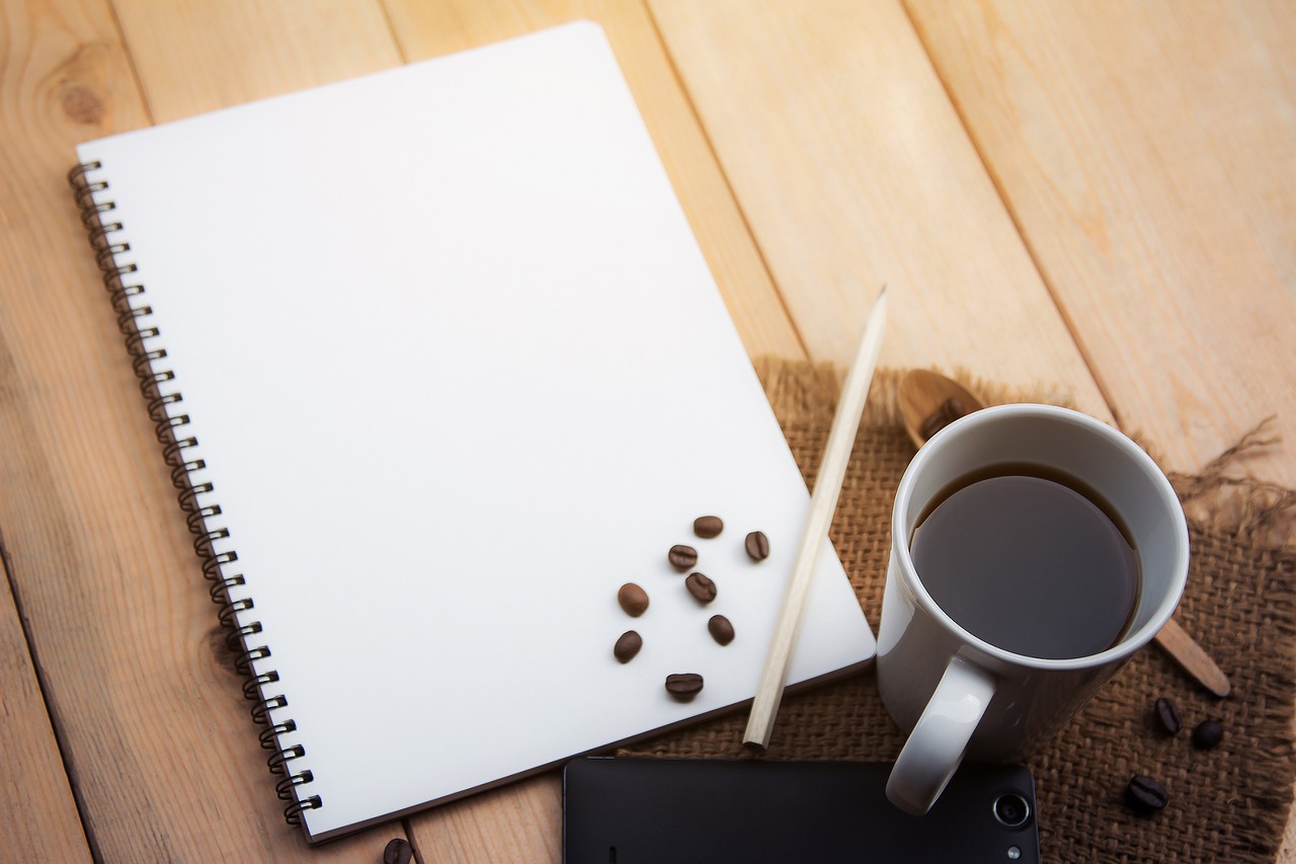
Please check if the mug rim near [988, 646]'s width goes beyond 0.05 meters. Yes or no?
Yes
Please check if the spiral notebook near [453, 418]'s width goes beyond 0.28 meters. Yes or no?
No
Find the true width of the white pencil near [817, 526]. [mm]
6 millimeters
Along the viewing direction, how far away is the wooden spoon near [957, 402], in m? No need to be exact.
0.43 meters
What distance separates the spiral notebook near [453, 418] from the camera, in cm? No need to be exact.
43 centimeters
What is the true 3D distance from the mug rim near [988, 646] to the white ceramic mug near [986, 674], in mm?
10 millimeters
